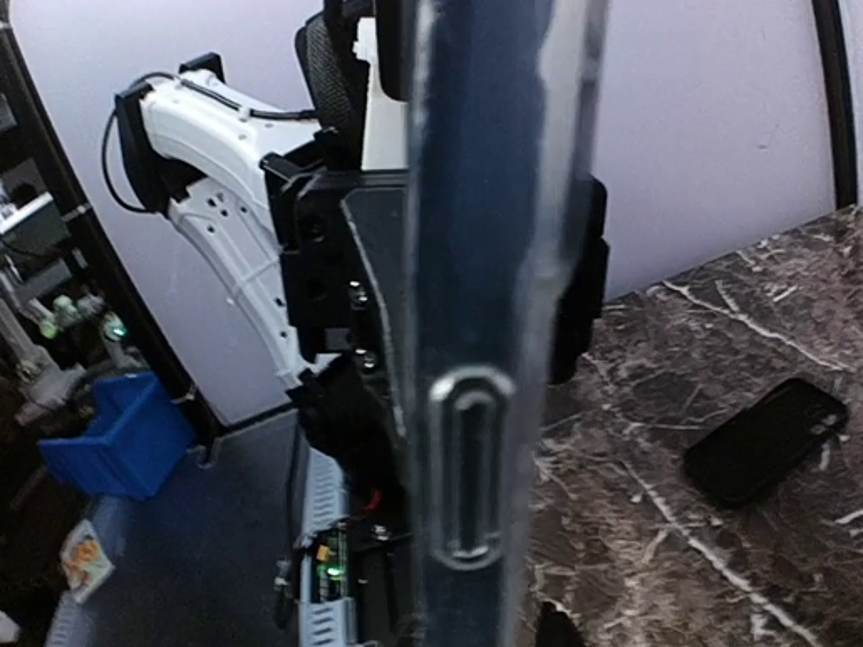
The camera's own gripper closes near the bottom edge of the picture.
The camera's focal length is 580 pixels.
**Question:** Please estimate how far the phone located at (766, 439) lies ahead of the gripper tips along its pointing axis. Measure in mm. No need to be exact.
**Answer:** About 306 millimeters

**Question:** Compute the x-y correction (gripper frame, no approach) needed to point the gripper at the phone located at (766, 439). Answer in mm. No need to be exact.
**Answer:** Right by 237 millimeters and down by 177 millimeters

